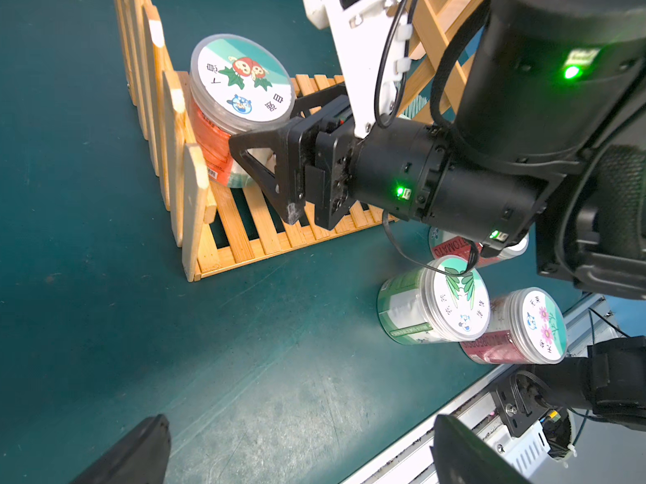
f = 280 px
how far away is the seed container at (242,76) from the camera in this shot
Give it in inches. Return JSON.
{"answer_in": 8.6}
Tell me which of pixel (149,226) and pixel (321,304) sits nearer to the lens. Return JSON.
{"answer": "pixel (149,226)"}
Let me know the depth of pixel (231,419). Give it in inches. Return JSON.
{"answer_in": 9.1}
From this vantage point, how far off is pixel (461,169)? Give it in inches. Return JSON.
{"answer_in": 6.5}
